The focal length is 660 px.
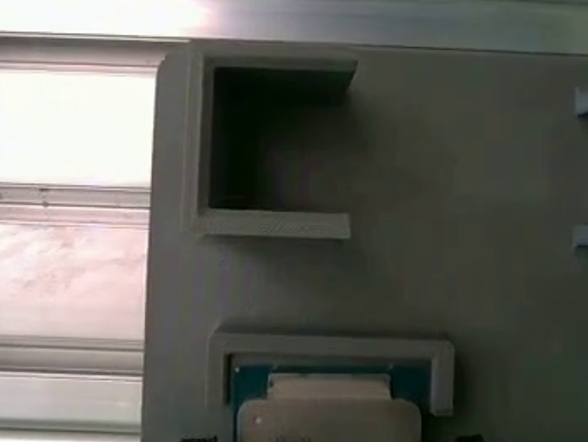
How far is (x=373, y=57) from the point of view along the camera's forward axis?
0.557ft

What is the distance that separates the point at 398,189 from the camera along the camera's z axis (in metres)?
0.169

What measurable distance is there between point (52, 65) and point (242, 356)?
9.3cm

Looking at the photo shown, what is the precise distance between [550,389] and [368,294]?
2.07 inches

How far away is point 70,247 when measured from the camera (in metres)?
0.175

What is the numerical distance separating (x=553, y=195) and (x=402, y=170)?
0.130 ft

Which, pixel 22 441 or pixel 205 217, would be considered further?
pixel 22 441

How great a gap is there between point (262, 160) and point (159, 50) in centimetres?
4.2

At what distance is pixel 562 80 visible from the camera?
6.68 inches

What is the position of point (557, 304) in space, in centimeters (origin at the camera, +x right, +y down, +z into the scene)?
(6.7, 2.1, 16.9)

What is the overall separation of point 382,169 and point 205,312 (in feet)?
0.189

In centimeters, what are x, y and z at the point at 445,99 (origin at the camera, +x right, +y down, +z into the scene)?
(3.9, -3.1, 16.9)

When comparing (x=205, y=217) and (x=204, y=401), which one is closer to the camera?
(x=205, y=217)

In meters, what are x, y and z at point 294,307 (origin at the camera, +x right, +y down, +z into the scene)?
(0.000, 0.022, 0.168)

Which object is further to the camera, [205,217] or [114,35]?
[114,35]

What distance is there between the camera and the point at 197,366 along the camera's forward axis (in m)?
0.168

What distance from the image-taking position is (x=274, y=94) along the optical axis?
6.14 inches

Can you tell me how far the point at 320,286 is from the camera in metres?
0.169

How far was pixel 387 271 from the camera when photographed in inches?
6.64

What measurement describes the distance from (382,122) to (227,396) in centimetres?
7.8

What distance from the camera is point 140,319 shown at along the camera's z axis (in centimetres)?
17.5
